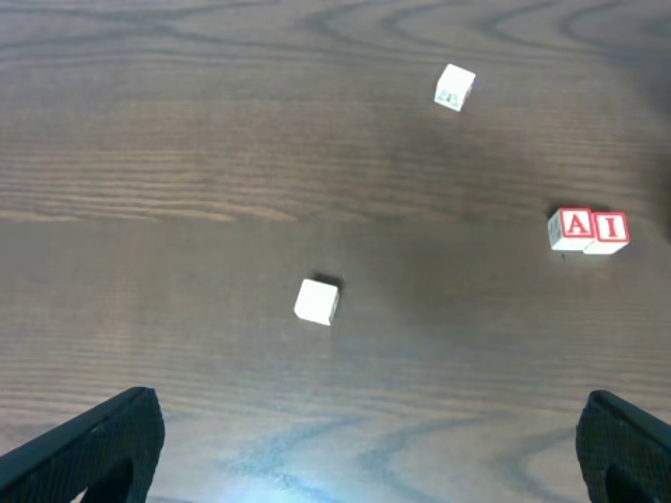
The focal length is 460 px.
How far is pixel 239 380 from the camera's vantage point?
1.327ft

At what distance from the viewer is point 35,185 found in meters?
0.49

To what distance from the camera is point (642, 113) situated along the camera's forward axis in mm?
461

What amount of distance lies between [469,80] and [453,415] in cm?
32.5

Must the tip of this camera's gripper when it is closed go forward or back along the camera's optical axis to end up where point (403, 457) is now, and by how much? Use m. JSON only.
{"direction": "forward", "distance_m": 0.277}

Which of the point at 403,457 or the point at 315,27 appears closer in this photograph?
the point at 403,457

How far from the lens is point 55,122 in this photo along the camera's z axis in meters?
0.51

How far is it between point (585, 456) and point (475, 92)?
46.3 centimetres

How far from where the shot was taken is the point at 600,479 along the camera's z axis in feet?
0.27

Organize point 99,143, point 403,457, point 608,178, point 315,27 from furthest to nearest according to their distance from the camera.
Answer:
point 315,27, point 99,143, point 608,178, point 403,457

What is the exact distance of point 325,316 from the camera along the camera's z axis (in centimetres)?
39.1

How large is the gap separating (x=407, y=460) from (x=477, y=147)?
0.31 m

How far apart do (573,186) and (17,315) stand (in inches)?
21.64

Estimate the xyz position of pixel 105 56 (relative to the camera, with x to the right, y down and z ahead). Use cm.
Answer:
(-26.5, -22.6, 54.1)

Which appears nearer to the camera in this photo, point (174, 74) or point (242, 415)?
point (242, 415)

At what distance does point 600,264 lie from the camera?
16.23 inches

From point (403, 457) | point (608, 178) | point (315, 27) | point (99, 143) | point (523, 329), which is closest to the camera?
point (403, 457)

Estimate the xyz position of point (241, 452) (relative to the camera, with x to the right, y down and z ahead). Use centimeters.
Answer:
(-7.8, 16.8, 38.5)

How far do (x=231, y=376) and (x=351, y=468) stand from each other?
130 millimetres

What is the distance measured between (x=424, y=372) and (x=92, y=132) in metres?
0.43

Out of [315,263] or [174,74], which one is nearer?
[315,263]

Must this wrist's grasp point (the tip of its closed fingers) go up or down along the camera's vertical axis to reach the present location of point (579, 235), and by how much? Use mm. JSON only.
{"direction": "up", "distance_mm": 48}

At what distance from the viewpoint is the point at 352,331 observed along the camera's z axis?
1.346ft

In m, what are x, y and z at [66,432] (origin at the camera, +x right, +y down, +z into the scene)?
(-0.042, 0.029, 0.074)

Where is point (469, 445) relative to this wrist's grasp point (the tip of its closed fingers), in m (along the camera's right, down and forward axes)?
(0.106, 0.128, 0.276)

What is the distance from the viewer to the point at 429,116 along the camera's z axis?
480 mm

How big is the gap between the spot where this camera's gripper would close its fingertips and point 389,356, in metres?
0.31
